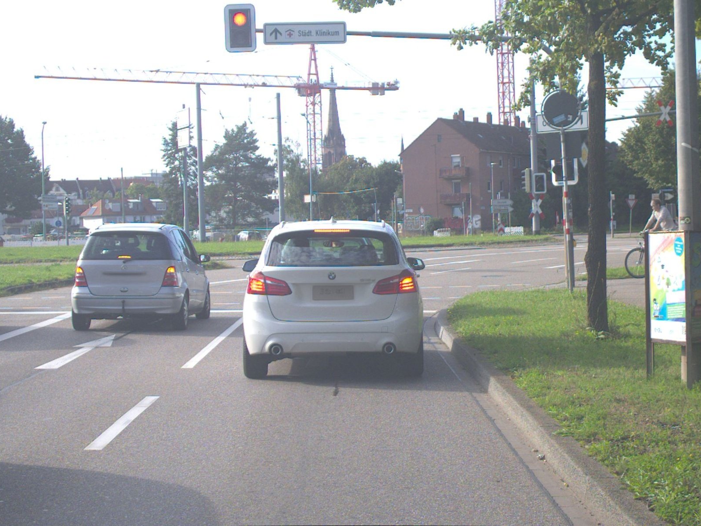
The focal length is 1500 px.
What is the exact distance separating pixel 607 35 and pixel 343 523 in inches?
392

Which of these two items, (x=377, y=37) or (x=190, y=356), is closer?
(x=190, y=356)

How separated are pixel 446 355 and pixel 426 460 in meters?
7.89

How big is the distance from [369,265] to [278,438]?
12.8ft

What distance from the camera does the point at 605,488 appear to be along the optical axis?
26.2ft

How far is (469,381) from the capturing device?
47.7 feet

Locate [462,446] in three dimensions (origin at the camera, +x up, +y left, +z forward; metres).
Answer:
(-1.27, -0.78, 10.44)

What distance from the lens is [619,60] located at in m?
18.1

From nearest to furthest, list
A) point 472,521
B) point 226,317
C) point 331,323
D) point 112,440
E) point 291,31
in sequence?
point 472,521, point 112,440, point 331,323, point 226,317, point 291,31

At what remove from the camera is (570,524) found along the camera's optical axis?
7725mm

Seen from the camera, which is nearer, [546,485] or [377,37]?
[546,485]

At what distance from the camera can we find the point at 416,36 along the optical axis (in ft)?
105

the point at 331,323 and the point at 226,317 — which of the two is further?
the point at 226,317

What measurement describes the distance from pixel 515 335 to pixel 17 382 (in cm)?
600

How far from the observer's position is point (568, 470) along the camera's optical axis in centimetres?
879

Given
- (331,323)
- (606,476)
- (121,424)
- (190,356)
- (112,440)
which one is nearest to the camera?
(606,476)

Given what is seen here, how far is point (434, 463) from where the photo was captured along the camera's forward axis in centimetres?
977

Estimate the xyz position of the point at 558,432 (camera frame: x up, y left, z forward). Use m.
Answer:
(-1.13, -1.39, 10.02)

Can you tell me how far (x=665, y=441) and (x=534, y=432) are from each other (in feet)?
6.49

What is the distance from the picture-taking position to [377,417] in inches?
470

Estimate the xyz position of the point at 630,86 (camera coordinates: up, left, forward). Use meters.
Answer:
(2.14, -3.42, 18.31)

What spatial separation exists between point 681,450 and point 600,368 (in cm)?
479

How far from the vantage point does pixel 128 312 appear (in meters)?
21.4
